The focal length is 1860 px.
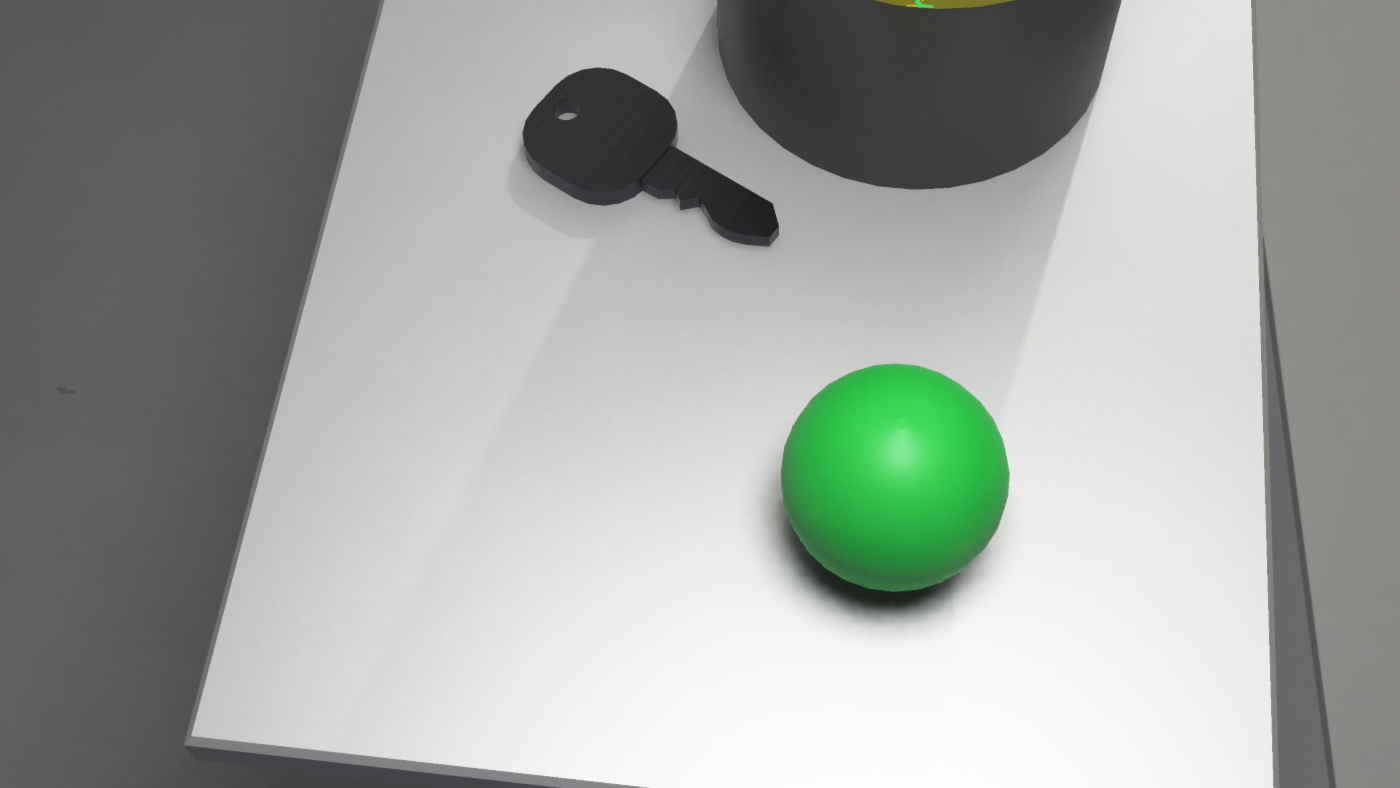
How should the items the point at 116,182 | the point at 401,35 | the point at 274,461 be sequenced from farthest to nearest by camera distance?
the point at 116,182 > the point at 401,35 > the point at 274,461

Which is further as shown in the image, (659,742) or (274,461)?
(274,461)

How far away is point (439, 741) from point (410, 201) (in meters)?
0.083

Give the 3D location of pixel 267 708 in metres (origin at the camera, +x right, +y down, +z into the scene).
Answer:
(-0.055, 0.040, 0.236)

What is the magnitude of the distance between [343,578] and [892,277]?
0.088 m

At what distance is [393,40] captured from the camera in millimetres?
289

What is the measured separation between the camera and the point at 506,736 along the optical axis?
0.767 feet

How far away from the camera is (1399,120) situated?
1544 mm

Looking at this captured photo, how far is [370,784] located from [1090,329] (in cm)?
18.8

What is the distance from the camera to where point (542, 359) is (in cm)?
26.0

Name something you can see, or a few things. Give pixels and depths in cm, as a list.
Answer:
- ball (895, 477): 22.0 cm

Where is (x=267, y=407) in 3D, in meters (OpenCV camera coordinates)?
(-0.097, 0.003, 0.418)

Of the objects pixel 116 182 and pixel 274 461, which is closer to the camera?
pixel 274 461

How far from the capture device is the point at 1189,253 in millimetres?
266

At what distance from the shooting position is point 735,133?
27.9 centimetres

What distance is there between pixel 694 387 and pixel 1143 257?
0.222 feet

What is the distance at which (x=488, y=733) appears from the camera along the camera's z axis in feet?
0.768

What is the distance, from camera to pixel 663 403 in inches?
10.10
